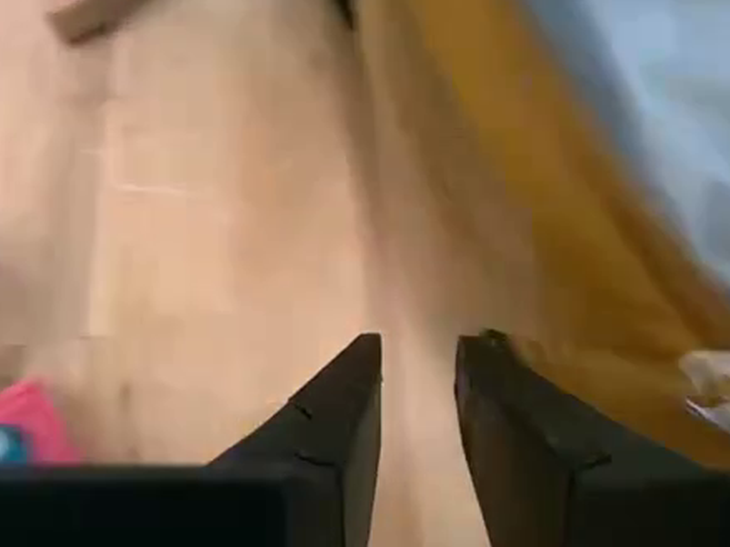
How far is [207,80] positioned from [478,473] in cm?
20.7

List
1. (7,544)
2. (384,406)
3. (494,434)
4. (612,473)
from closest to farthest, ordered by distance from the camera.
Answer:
(7,544), (612,473), (494,434), (384,406)

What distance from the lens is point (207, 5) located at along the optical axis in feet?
0.842

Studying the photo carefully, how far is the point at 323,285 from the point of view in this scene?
19.2 centimetres

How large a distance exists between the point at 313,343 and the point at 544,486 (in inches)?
4.84

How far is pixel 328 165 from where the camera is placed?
215 mm

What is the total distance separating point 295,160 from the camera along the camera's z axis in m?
0.216

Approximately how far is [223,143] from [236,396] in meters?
0.105

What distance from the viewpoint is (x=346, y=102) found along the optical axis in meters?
0.229

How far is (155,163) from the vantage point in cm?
21.6

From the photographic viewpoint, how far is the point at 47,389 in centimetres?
17.4

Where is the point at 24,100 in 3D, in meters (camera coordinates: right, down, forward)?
(-0.146, -0.074, 0.230)

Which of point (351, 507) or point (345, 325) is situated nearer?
point (351, 507)

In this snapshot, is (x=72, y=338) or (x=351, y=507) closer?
(x=351, y=507)

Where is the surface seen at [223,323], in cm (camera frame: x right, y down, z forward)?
(-4.8, 1.7, 18.5)

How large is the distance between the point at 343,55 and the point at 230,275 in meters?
0.116

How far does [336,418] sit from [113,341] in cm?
13.9

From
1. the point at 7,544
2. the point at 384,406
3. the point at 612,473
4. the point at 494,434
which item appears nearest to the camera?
the point at 7,544

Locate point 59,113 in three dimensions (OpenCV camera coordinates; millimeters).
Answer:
(-129, -68, 227)

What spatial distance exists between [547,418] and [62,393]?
162mm

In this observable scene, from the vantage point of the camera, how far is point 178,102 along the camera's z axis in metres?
0.231

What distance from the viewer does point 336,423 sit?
0.068 meters
